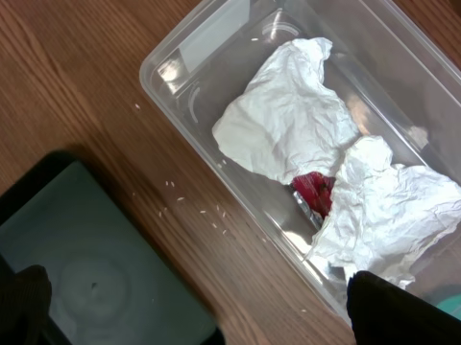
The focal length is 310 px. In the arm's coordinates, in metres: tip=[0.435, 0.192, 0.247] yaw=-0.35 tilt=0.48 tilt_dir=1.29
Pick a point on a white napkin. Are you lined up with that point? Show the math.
White napkin: at (286, 132)
Spot straight below the gripper: (208, 210)
Error right in the picture: about 0.076 m
Error up in the picture: about 0.080 m
Picture right, in the arm's axes = (cos(yaw), sin(yaw)) = (cos(-0.35), sin(-0.35)) = (0.939, -0.343)
Picture up, in the arm's axes = (-sin(yaw), cos(yaw)) = (0.343, 0.939)
Move = error right * picture right + error up * picture up = 0.076 * (0.939, -0.343) + 0.080 * (0.343, 0.939) = (0.099, 0.049) m
New position = tip + move = (0.435, 0.192) + (0.099, 0.049) = (0.534, 0.241) m
Length of the move = sqrt(0.099^2 + 0.049^2) = 0.110 m
Lined up (within 0.02 m)? 0.110 >= 0.02, so no
